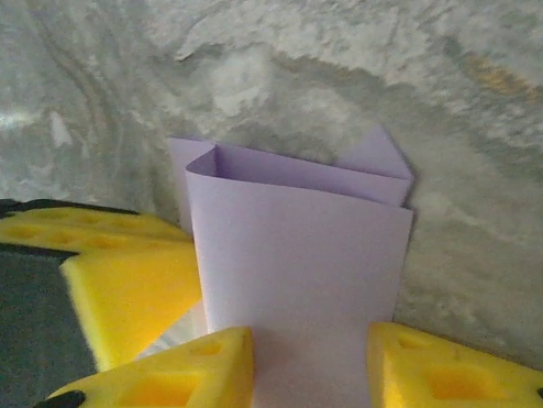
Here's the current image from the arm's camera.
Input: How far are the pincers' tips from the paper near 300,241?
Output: 0.9 inches
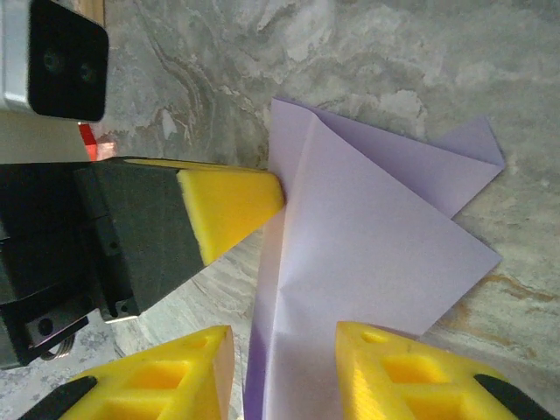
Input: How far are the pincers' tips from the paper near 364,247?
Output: 1.3 inches
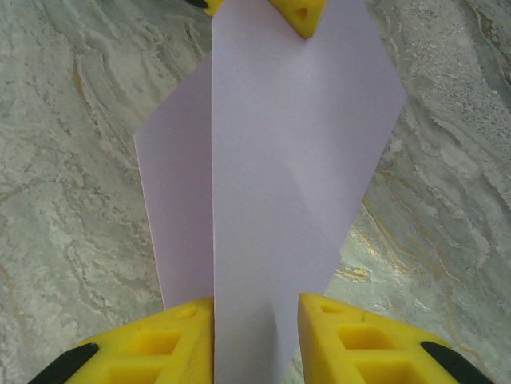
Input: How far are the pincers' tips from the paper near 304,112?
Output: 2.7 inches
